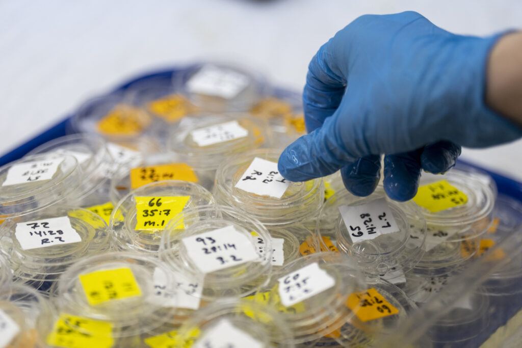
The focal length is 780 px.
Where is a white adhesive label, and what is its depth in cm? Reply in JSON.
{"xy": [219, 249], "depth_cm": 39.9}
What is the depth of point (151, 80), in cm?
63.7
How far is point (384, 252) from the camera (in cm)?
42.0
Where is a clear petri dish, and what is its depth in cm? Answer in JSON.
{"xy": [114, 294], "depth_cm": 38.4}
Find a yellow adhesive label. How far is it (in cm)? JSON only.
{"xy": [161, 174], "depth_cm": 47.5}
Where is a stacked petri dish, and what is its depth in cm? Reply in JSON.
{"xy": [218, 251], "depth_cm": 39.8}
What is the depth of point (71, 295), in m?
0.386
